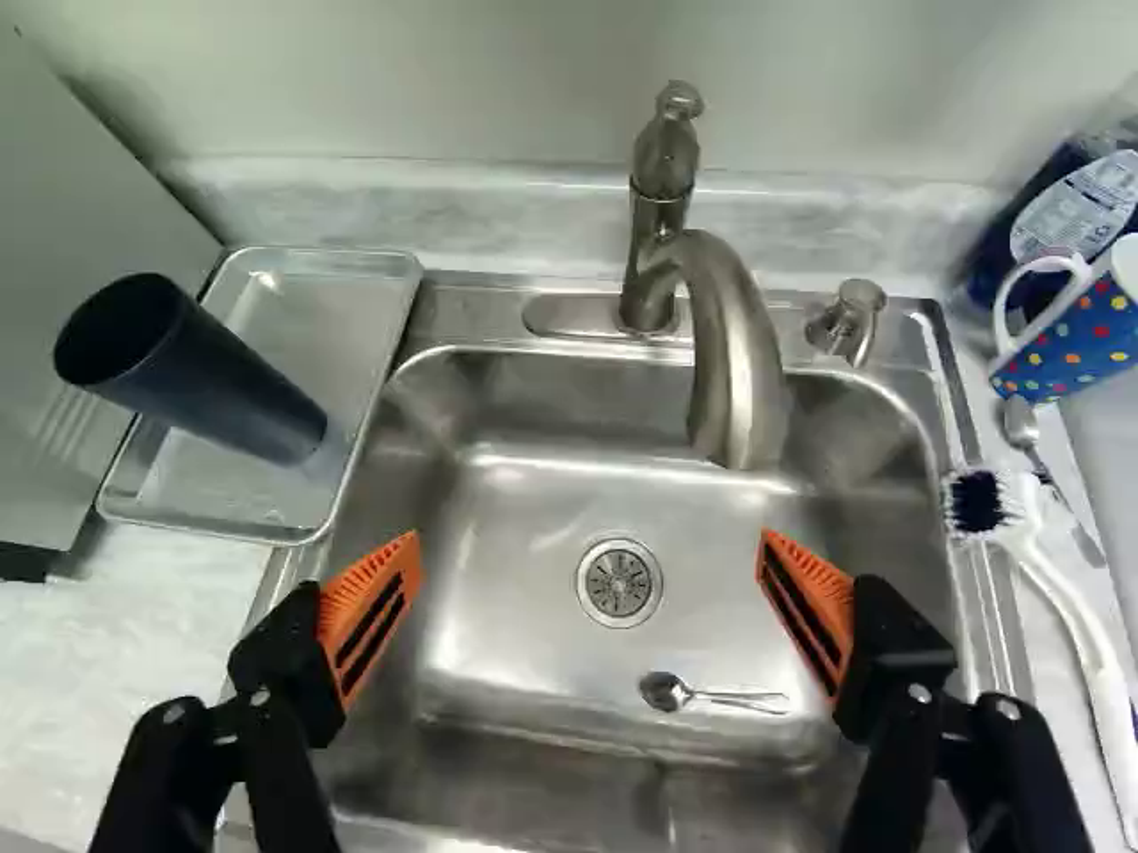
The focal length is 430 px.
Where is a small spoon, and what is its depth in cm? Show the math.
Location: (712, 695)
Edges: (638, 691), (784, 695)
Apparent size = √((784 − 638)² + (695 − 691)²) = 146 px
Physical size ≈ 16.7 cm
Distance = focal length × physical size ÷ apparent size = 430 × 16.7 ÷ 146 = 49.2 cm
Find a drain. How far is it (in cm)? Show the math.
Location: (621, 580)
Edges: (619, 539), (619, 628)
Apparent size = 628 − 539 = 89 px
Physical size ≈ 11.2 cm
Distance = focal length × physical size ÷ apparent size = 430 × 11.2 ÷ 89 = 54.1 cm
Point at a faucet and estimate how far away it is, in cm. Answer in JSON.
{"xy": [733, 356], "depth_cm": 20.5}
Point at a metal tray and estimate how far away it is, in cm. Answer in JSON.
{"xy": [317, 324], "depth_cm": 47.4}
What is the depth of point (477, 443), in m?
0.597
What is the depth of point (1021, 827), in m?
0.076
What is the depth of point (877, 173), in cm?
39.2
